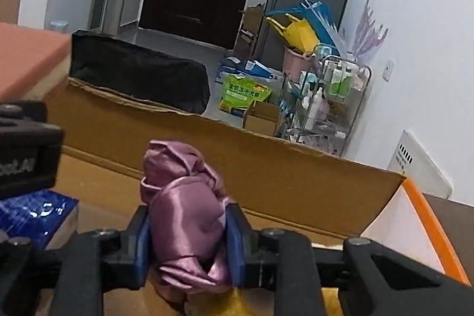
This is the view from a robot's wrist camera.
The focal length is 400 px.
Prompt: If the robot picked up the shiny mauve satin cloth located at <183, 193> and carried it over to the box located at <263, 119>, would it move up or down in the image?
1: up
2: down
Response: 1

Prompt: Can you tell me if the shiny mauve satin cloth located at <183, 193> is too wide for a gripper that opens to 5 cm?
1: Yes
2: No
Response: 2

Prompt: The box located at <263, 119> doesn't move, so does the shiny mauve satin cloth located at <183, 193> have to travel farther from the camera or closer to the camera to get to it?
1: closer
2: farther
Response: 2

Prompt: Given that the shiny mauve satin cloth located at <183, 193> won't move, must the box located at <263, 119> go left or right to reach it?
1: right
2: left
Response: 2

